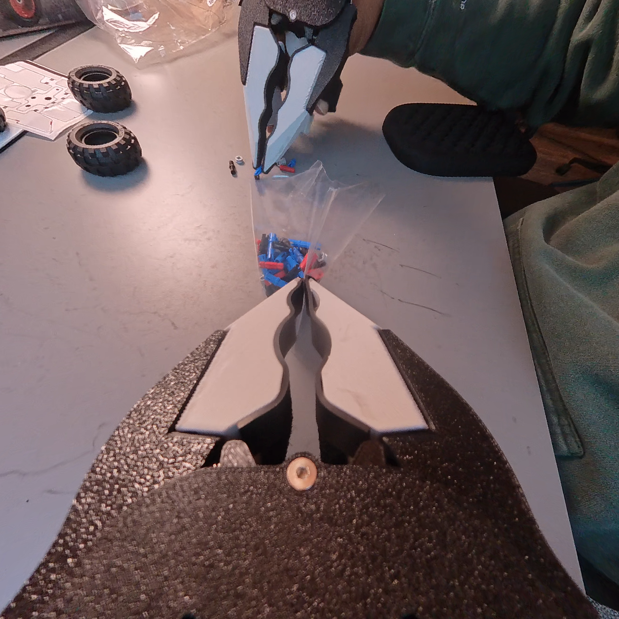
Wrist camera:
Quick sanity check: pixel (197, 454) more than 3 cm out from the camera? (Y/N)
Y.

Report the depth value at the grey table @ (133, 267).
20 cm.

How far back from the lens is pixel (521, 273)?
23 cm.

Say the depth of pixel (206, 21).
39 cm.

